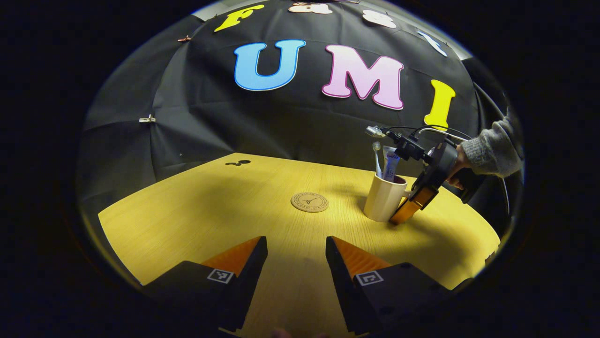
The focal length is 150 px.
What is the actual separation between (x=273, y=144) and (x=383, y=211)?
0.561 m

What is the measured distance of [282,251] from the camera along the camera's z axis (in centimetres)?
20.7

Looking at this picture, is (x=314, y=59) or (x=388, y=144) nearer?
(x=314, y=59)

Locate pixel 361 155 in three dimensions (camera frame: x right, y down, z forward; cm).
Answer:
(27.7, -9.0, 62.8)

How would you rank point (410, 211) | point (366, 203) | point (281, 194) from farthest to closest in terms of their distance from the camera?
1. point (281, 194)
2. point (366, 203)
3. point (410, 211)

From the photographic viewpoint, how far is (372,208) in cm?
31.0

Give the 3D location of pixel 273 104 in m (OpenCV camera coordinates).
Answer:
(-0.111, -0.333, 0.578)

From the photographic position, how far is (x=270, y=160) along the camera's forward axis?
0.669 metres

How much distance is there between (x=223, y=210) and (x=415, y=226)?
1.496ft

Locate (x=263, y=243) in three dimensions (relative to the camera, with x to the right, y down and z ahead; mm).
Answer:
(-36, 81, 133)

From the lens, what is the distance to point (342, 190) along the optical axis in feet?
1.473

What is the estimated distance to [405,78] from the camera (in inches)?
15.99

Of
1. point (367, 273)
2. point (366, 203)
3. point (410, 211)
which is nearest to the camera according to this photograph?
point (367, 273)

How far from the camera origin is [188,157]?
652 mm

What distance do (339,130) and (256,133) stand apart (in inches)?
14.87

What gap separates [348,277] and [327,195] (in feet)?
1.132

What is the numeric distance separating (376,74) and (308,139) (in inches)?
18.15

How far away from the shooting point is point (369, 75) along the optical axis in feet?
1.457

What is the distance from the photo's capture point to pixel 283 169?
22.74 inches

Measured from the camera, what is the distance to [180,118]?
1.810 feet

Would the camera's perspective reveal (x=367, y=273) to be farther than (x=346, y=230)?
No

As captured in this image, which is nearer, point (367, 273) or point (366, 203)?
point (367, 273)

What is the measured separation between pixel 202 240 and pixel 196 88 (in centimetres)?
80.6
